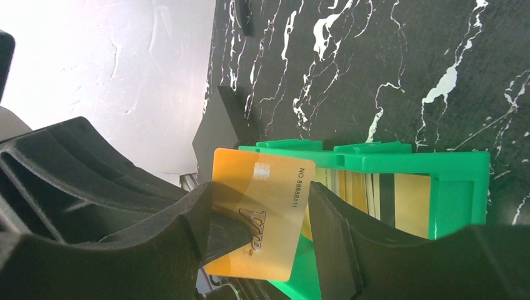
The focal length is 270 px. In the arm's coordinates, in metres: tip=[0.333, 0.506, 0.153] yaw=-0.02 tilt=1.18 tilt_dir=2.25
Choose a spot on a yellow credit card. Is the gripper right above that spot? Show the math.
Yellow credit card: pixel (260, 192)
Where the gripper would land: (251, 184)
Error right in the picture ≈ 0.004 m
Error up in the picture ≈ -0.004 m
Picture right, in the arm's axes = (cos(yaw), sin(yaw)) = (cos(-0.02), sin(-0.02)) = (1.000, -0.020)
Picture up, in the arm's axes = (-sin(yaw), cos(yaw)) = (0.020, 1.000)
Move = error right × picture right + error up × picture up = 0.004 × (1.000, -0.020) + (-0.004) × (0.020, 1.000) = (0.004, -0.004) m
New position = tip + move = (0.333, 0.506) + (0.004, -0.004) = (0.337, 0.502) m
Distance to move = √(0.004² + (-0.004)²) = 0.006 m
Lined up (within 0.02 m)? 0.006 < 0.02, so yes
